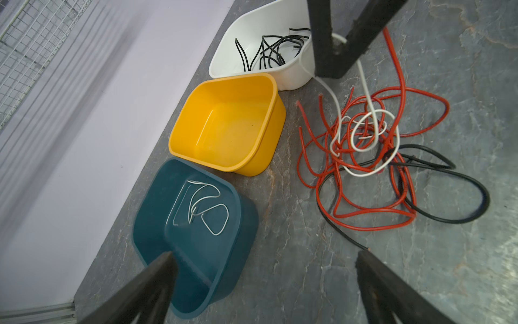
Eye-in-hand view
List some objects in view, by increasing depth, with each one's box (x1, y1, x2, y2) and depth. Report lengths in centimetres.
red wire: [297, 27, 450, 231]; 20.5 cm
teal plastic bin: [132, 158, 258, 319]; 29.6 cm
white wire: [187, 180, 229, 236]; 36.4 cm
black wire: [262, 35, 309, 65]; 38.1 cm
white plastic bin: [209, 0, 314, 90]; 38.3 cm
yellow plastic bin: [169, 73, 286, 176]; 39.0 cm

